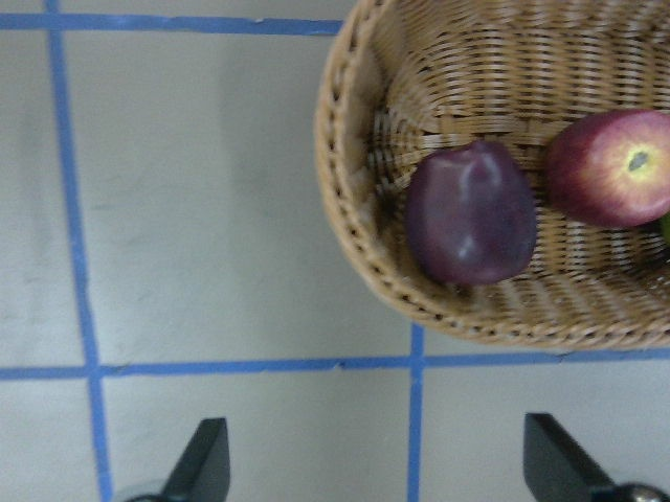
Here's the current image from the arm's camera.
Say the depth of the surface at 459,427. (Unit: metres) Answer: 0.381 m
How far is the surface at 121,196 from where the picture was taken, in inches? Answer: 12.8 in
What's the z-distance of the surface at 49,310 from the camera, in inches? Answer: 13.2 in
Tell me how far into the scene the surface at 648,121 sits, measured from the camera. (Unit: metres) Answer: 0.278 m
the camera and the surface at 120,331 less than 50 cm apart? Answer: Yes
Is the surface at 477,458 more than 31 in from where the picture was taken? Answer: No
